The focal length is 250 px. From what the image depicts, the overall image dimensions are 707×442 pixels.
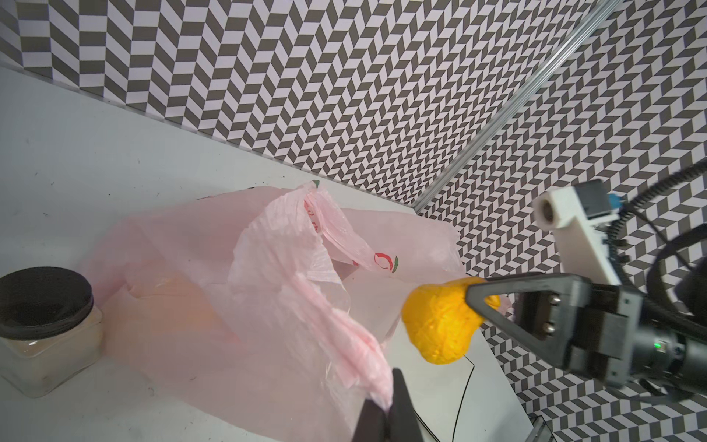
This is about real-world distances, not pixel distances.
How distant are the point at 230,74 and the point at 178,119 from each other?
13.0 cm

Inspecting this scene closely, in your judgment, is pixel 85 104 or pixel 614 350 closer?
pixel 614 350

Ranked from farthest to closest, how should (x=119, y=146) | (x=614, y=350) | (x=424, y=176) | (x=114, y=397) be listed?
(x=424, y=176) > (x=119, y=146) > (x=114, y=397) > (x=614, y=350)

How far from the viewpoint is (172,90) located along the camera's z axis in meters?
0.43

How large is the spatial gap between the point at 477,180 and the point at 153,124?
2.723 ft

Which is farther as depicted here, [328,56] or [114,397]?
[328,56]

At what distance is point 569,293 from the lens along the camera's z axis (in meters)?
0.18

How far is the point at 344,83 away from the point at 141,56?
0.33 metres

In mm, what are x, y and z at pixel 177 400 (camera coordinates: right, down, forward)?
(-201, 150, 246)

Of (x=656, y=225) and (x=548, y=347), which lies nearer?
(x=548, y=347)

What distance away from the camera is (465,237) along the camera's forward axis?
0.85 m

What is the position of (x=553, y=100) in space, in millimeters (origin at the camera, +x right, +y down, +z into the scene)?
(490, -368, 687)

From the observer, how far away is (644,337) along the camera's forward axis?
17.9 centimetres

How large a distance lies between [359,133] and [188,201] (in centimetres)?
41.2

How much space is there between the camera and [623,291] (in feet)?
0.56

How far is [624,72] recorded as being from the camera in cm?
59.0

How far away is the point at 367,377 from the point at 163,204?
0.42m

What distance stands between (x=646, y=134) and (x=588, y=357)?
674mm

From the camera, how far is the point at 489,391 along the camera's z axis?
0.58 meters

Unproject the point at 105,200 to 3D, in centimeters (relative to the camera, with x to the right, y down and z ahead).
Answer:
(-34.2, -4.7, 31.0)

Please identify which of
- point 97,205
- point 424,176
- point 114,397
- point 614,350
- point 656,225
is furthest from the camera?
point 424,176

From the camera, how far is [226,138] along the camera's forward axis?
51.8 centimetres

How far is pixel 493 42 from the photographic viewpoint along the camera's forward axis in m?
0.58
